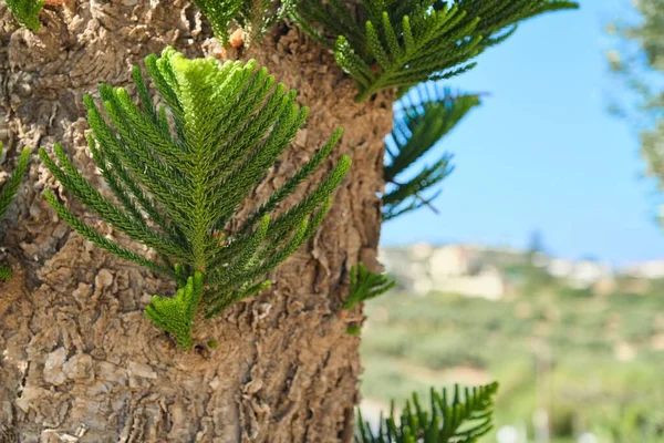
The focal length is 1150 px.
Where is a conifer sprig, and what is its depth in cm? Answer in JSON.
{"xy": [197, 178], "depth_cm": 78.7}
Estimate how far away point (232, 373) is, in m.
0.960
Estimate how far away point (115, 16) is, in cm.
96.0
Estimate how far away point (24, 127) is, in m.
0.966
